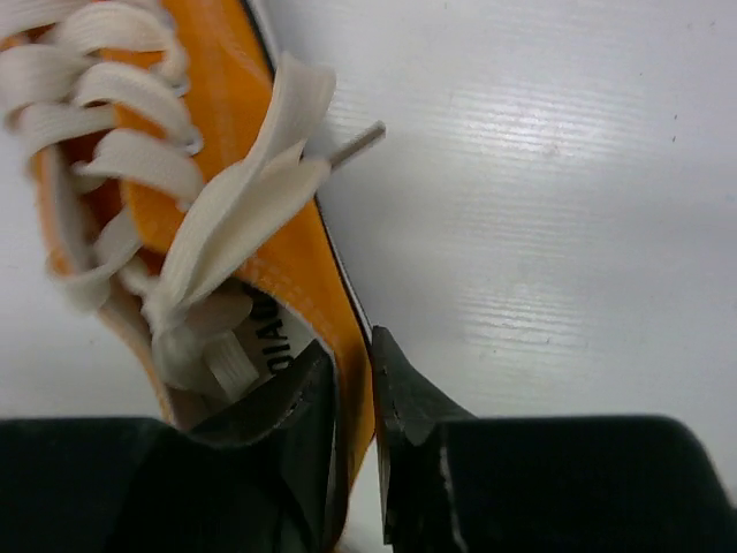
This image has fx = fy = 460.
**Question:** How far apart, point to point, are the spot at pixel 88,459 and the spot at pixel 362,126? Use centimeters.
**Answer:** Around 17 centimeters, point to point.

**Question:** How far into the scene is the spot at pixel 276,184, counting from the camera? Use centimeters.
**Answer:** That's 12 centimeters.

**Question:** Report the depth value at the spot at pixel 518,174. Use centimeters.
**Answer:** Depth: 18 centimeters.

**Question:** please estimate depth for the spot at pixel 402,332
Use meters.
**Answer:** The depth is 0.20 meters.

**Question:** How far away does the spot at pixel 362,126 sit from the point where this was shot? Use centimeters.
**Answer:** Around 18 centimeters.

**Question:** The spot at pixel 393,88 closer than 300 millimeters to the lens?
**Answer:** Yes

